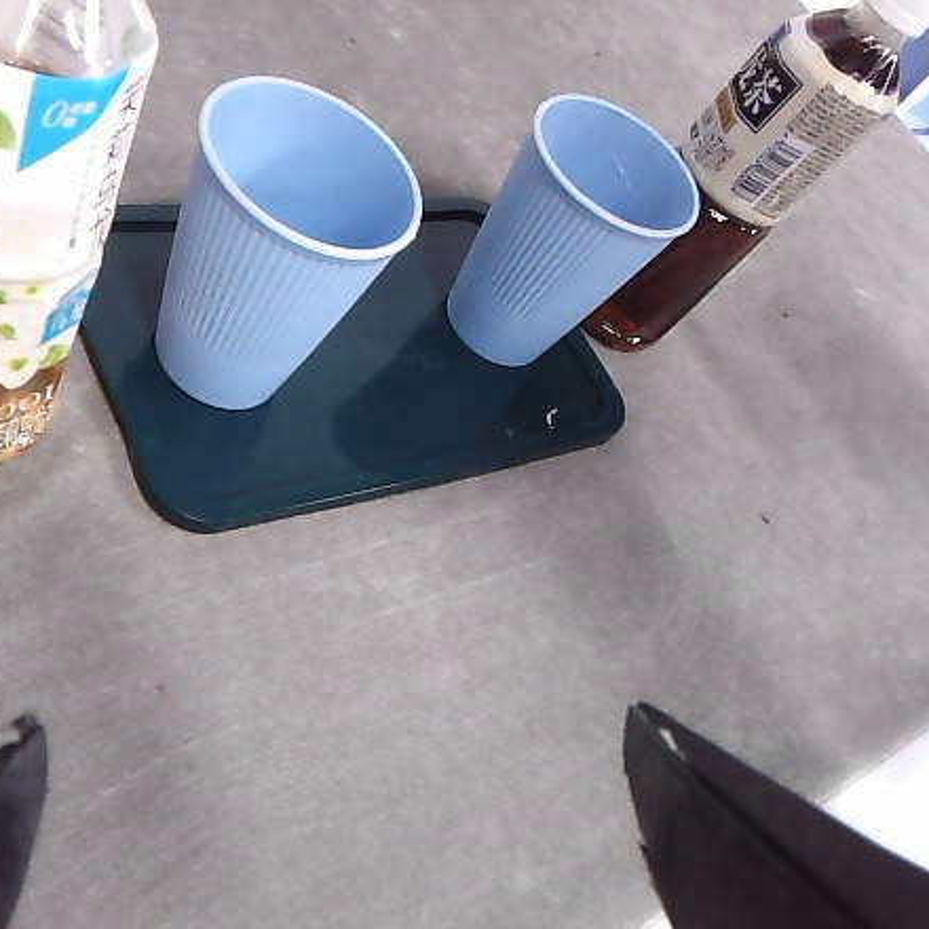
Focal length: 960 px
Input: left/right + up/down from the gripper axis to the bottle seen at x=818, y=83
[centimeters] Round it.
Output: Move the gripper 20cm right and 10cm up.
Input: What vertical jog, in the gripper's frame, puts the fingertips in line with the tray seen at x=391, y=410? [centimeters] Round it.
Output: Shift 4cm down.
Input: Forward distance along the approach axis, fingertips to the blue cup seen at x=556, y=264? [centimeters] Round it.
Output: That'd be 33cm.
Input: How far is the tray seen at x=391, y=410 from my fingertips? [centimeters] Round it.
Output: I'd put it at 32cm.
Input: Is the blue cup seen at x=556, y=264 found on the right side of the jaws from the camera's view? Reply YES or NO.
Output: YES.
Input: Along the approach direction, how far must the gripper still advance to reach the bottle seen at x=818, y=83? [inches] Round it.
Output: Around 13in forward.
